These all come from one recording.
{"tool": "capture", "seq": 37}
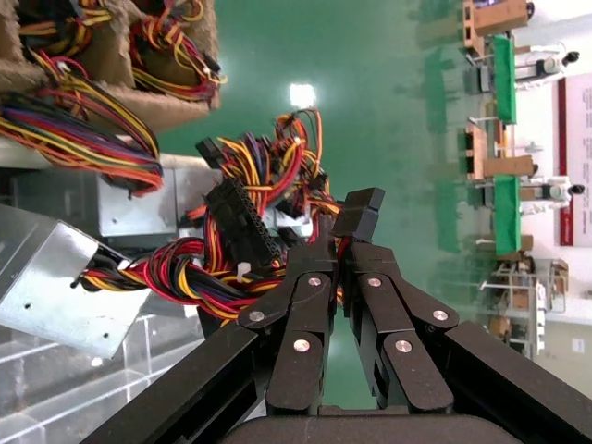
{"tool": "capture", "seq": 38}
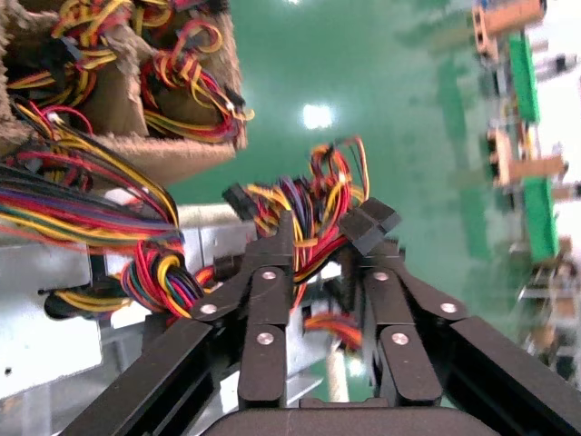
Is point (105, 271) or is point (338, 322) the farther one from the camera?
point (338, 322)
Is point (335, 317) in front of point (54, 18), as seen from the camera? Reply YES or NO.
NO
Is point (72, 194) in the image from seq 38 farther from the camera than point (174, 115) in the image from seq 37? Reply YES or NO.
NO
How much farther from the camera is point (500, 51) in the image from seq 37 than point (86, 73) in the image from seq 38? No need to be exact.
5077 mm
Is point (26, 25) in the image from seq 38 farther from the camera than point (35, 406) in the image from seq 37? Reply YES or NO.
NO
